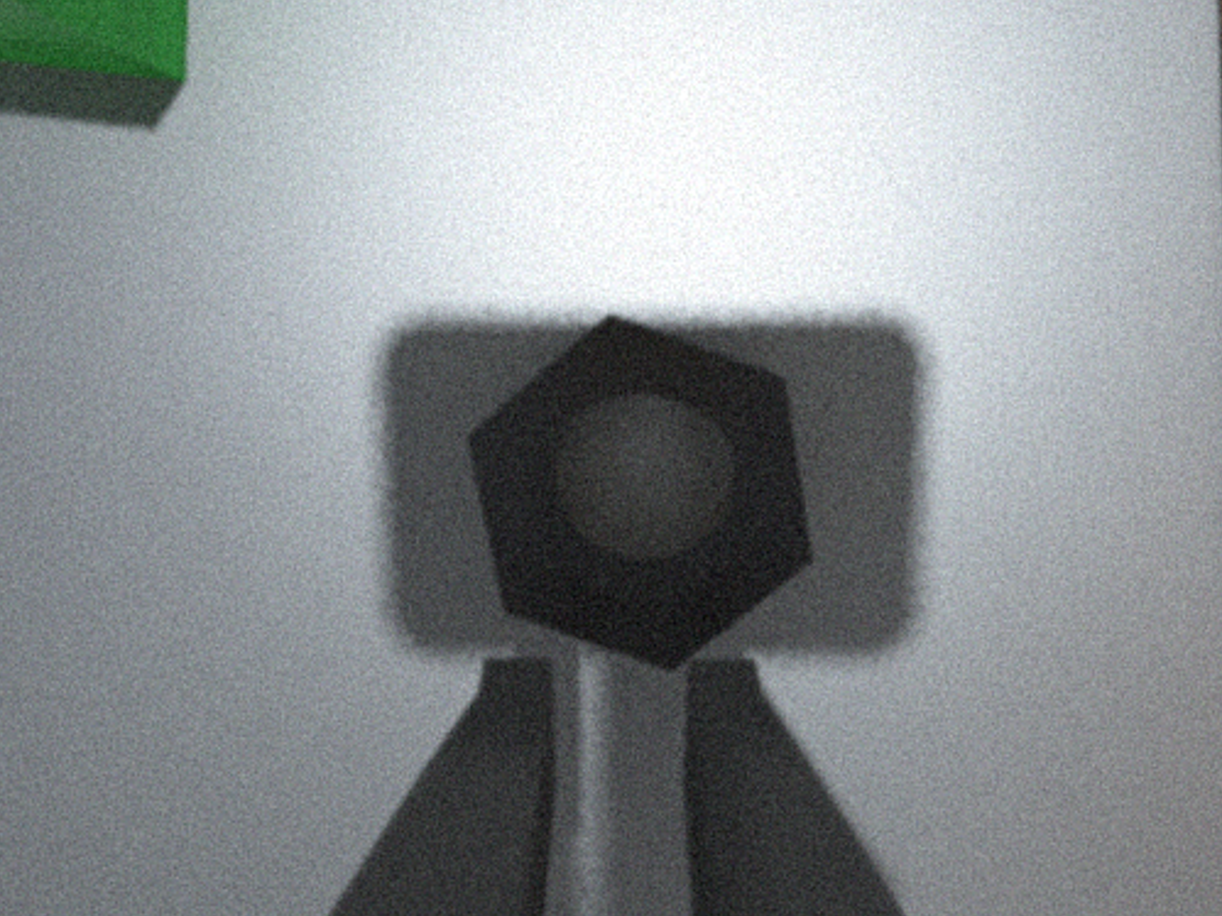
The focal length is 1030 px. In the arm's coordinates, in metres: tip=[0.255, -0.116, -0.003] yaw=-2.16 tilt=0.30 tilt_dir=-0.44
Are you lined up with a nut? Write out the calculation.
Nut: pixel (608, 584)
Spot straight below the gripper: (634, 610)
Offset right in the picture ≈ -0.003 m
Offset up in the picture ≈ 0.008 m
Picture right, in the arm's axes = (cos(yaw), sin(yaw)) = (cos(-2.16), sin(-2.16)) = (-0.556, -0.831)
Picture up, in the arm's axes = (-sin(yaw), cos(yaw)) = (0.831, -0.556)
Move = offset right * picture right + offset up * picture up = -0.003 * (-0.556, -0.831) + 0.008 * (0.831, -0.556) = (0.008, -0.002) m
Goal = tip + move = (0.255, -0.116) + (0.008, -0.002) = (0.263, -0.118) m
Distance to move = sqrt(0.008^2 + (-0.002)^2) = 0.008 m
Lined up (within 0.02 m)? 0.008 < 0.02, so yes
